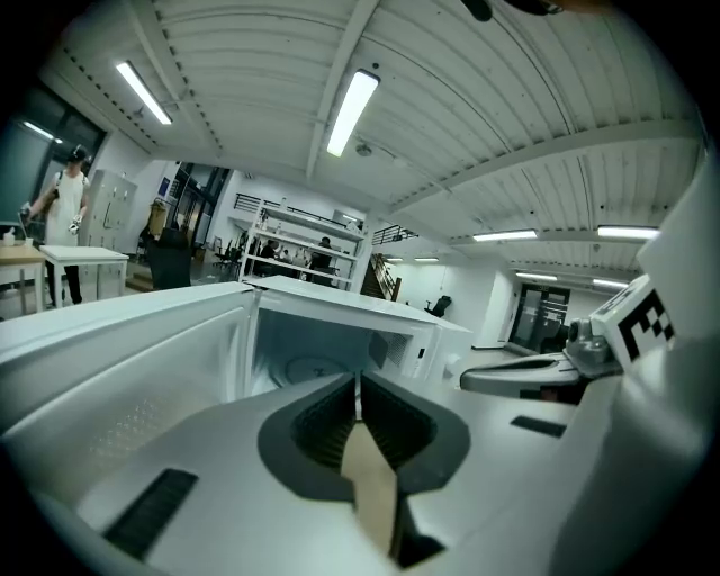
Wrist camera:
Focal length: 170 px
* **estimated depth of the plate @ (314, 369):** 0.40 metres
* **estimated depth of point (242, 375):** 0.20 metres
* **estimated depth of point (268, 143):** 2.04 metres
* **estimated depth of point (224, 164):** 2.26 metres
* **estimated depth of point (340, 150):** 1.71 metres
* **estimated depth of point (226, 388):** 0.16 metres
